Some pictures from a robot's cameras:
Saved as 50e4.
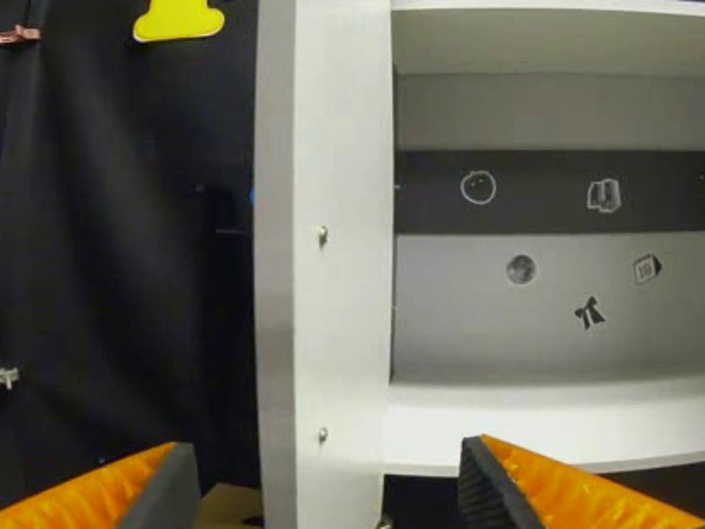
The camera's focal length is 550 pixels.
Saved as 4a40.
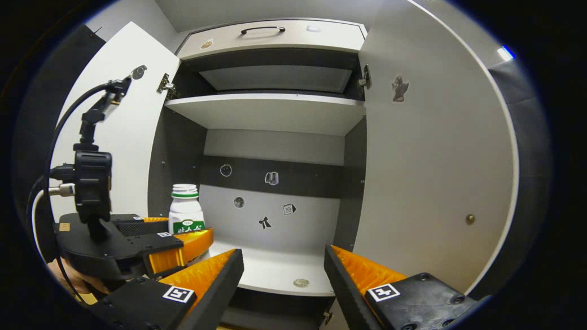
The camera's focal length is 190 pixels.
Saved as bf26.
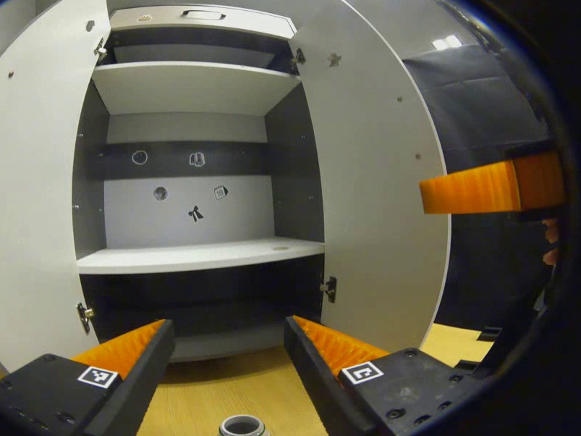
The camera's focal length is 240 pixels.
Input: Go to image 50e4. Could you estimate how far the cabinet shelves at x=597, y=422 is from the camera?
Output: about 53.5 cm
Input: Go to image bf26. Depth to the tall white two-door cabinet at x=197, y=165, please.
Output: about 60.8 cm
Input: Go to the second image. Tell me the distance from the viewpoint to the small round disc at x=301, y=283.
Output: about 33.0 cm
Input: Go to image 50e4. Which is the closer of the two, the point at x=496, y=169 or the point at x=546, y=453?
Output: the point at x=546, y=453
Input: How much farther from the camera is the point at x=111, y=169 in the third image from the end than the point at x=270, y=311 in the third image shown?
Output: 31.2 cm
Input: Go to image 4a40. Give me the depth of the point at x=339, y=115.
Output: about 41.0 cm
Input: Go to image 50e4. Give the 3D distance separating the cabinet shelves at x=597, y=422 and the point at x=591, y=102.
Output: about 44.9 cm
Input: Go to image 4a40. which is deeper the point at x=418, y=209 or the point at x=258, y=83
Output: the point at x=258, y=83
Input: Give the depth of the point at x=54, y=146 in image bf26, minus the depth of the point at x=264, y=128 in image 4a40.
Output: -40.3 cm
